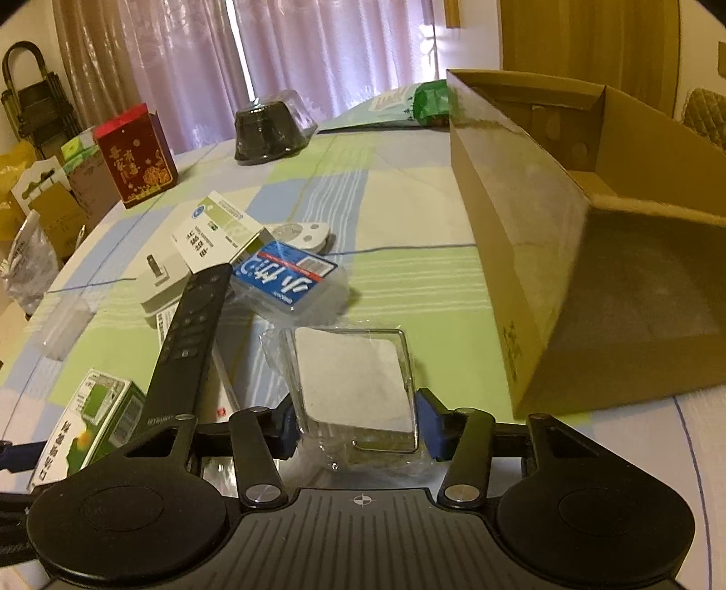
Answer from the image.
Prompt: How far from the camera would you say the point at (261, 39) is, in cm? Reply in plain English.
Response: In camera coordinates, the point at (261, 39) has a depth of 103.3 cm.

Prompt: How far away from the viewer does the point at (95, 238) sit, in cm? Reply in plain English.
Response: From where the picture was taken, the point at (95, 238) is about 43.1 cm away.

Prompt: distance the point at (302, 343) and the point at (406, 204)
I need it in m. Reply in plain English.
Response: The 3D distance between the point at (302, 343) and the point at (406, 204) comes to 0.238 m.

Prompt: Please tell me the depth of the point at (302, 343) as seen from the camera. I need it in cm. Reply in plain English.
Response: In this image, the depth of the point at (302, 343) is roughly 14.2 cm.

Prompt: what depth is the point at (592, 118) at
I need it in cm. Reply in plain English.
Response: The depth of the point at (592, 118) is 29.2 cm.

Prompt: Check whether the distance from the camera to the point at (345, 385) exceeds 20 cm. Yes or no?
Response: No

